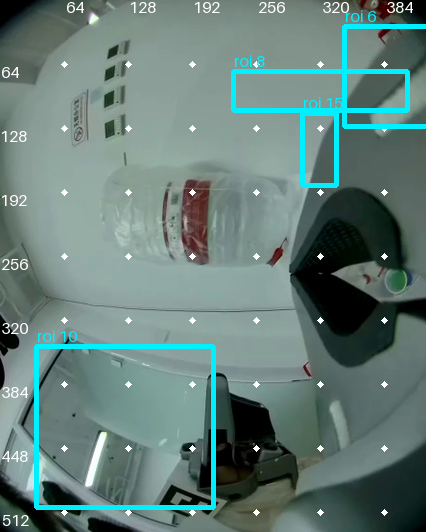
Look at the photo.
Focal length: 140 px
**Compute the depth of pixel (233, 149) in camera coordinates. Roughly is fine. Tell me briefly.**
Roughly 0.41 meters from the viewpoint.

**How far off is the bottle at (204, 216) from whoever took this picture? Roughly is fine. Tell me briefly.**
Looks like 0.29 meters.

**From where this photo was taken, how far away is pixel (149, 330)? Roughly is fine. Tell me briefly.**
Roughly 0.96 meters from the viewpoint.

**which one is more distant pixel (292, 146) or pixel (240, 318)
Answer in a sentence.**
Pixel (240, 318) sits farther back.

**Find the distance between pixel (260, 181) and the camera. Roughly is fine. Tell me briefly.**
0.30 meters from the camera.

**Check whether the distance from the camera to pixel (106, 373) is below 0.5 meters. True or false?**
False

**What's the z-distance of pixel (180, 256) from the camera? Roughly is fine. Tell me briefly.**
Roughly 0.36 meters.

